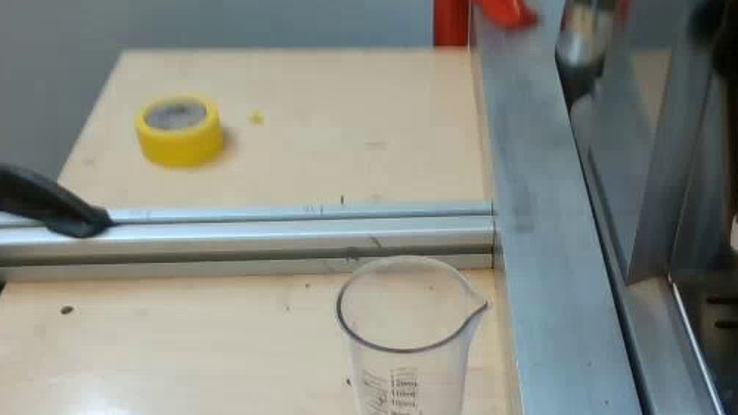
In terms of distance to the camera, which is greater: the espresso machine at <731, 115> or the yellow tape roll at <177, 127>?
the yellow tape roll
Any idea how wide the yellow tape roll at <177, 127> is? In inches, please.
around 2.1 in
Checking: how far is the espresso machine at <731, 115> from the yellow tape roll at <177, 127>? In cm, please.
around 37.4 cm
